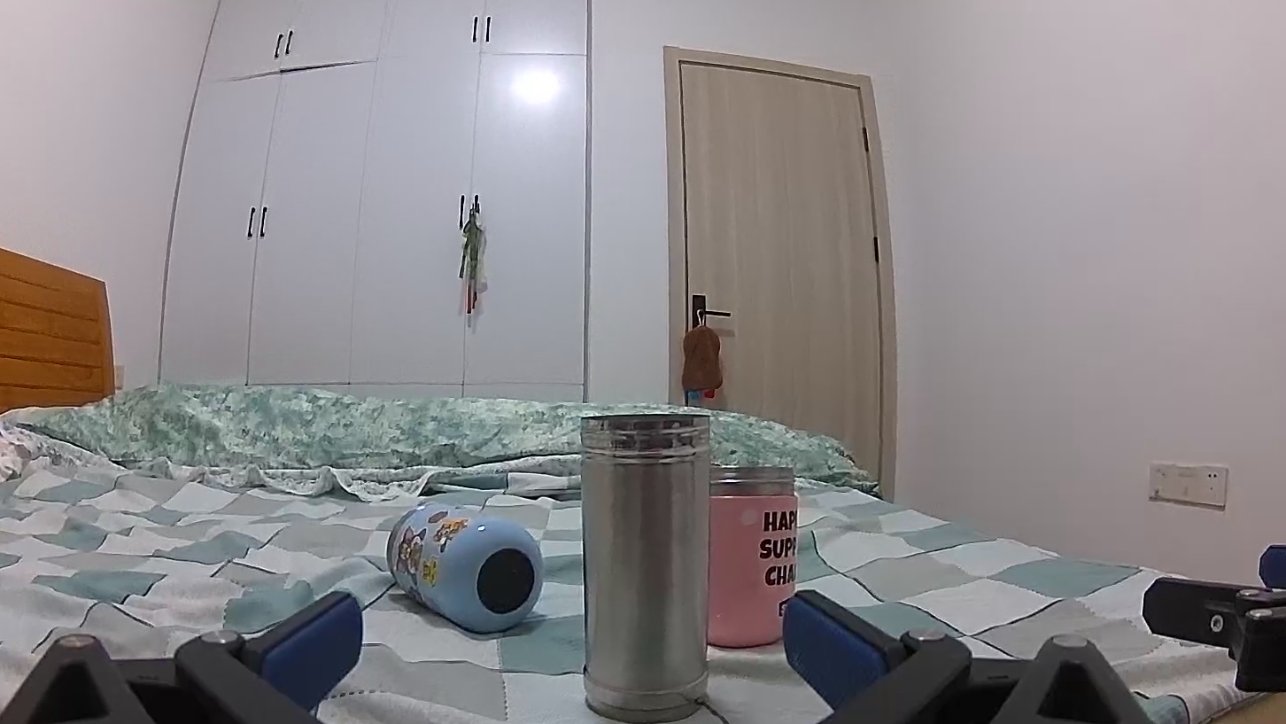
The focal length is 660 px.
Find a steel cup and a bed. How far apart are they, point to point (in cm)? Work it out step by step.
Steel cup: pixel (646, 565), depth ≈ 29.6 cm
Bed: pixel (135, 579), depth ≈ 42.8 cm
Offset in the image plane ≈ 38.0 cm
Depth offset = 42.8 - 29.6 = 13.2 cm
Distance = √(offset in the image plane² + depth offset²) = √(38.0² + 13.2²) = 40.2 cm
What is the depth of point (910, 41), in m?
2.071
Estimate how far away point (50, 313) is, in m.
1.531
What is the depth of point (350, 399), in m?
1.359
